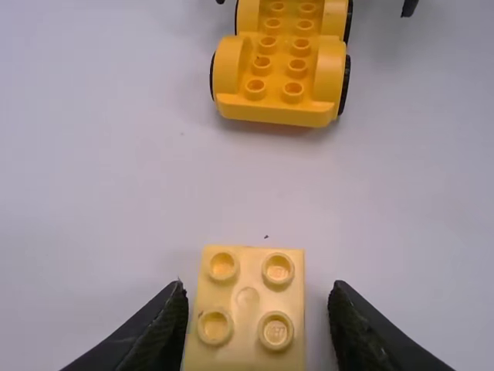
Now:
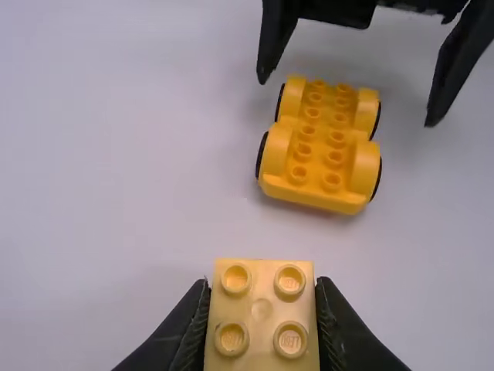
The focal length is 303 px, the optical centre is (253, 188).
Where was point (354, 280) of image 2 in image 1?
[326, 197]
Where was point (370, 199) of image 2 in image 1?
[339, 106]
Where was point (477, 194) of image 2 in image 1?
[469, 93]
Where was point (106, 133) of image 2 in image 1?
[56, 79]
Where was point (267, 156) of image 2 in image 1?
[217, 73]
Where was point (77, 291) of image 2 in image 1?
[31, 238]
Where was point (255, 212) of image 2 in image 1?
[217, 140]
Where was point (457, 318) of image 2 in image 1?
[441, 223]
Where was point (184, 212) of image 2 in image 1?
[140, 149]
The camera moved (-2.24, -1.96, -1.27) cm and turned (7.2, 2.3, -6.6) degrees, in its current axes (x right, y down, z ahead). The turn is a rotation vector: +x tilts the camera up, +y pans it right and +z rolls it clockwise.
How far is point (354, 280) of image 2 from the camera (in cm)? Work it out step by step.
Match in image 1: (326, 197)
Lens distortion: small
Without the rotation = (326, 197) rotated by (-7.2, -2.3, 6.6) degrees = (310, 243)
Disparity in x = 310 − 354 = -44 px
Pixels from centre = 310 − 253 = 57 px
Depth = (focal length × move right − pixels from centre × move ahead) / disparity = (303 × (-2.24) − 57 × (-1.27)) / (-44) = (-678.72 − (-72.39)) / (-44) = -606.33 / (-44) = 13.8 cm
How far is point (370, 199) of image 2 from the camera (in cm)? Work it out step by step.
Match in image 1: (339, 106)
Lens distortion: small
Without the rotation = (339, 106) rotated by (-7.2, -2.3, 6.6) degrees = (331, 156)
Disparity in y = 156 − 199 = -43 px
Pixels from centre = 156 − 188 = -32 px
Depth = (focal length × move down − pixels from centre × move ahead) / disparity = (303 × (-1.96) − (-32) × (-1.27)) / (-43) = (-593.88 − 40.64) / (-43) = -634.52 / (-43) = 14.8 cm
